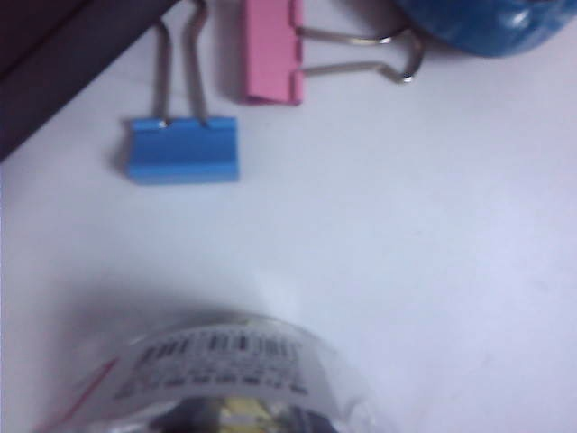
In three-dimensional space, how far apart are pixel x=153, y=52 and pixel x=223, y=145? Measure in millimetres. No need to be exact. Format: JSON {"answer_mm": 29}
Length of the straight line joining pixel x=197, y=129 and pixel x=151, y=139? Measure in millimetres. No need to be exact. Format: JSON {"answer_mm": 11}
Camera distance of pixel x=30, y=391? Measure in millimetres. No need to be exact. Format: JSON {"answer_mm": 105}
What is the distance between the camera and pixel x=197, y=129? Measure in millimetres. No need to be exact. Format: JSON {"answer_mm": 102}
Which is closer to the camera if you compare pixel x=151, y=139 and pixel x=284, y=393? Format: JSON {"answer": "pixel x=284, y=393"}
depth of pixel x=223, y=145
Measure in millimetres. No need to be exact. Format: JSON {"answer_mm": 101}
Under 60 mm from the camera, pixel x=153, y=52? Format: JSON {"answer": false}
